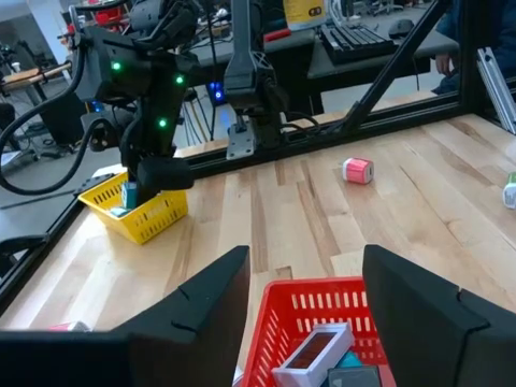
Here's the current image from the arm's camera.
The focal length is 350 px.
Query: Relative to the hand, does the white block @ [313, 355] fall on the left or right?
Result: Right for the white block @ [313, 355].
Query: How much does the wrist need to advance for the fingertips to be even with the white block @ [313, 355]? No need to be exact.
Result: Approx. 99 mm.
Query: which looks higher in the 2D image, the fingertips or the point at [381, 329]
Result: The fingertips are higher in the 2D image.
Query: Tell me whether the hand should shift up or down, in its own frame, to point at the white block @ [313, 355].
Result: Go down.
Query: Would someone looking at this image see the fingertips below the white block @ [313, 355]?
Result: No.
